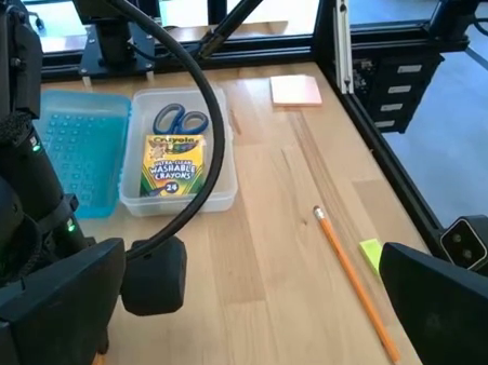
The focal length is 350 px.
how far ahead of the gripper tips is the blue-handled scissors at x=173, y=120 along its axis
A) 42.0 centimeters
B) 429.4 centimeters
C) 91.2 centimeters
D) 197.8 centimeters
A
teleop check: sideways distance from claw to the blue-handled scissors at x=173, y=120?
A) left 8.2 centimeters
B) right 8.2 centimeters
A
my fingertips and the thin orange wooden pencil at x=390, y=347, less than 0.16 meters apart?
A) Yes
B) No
B
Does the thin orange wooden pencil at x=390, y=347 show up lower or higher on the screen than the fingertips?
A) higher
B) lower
B
